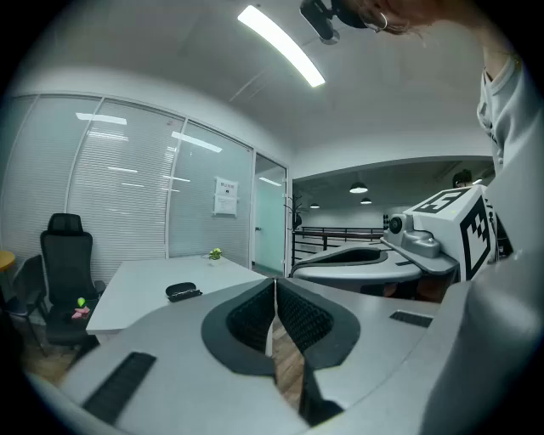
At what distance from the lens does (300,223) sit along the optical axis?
236.9 centimetres

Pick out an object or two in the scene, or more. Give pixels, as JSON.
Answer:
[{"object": "case", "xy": [184, 292]}]

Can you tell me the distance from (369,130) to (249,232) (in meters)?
2.57

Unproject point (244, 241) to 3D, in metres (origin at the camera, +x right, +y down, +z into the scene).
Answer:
(-0.402, 0.352, 1.789)

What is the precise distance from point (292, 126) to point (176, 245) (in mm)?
3325

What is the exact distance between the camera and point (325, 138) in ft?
7.02

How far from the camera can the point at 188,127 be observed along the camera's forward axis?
3.843 feet

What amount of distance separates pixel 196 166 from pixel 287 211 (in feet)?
5.83

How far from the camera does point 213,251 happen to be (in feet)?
3.38

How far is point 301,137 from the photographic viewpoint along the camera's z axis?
2.56m

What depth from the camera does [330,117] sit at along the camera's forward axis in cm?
205.3

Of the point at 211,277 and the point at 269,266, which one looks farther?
the point at 269,266

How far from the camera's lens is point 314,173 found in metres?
2.31

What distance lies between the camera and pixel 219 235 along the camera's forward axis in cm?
151.6

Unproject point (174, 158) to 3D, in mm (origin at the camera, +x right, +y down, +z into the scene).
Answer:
(-1040, -626, 1100)

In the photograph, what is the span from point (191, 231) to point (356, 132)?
288.4 centimetres

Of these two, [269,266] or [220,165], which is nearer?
[220,165]

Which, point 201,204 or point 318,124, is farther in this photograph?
point 318,124
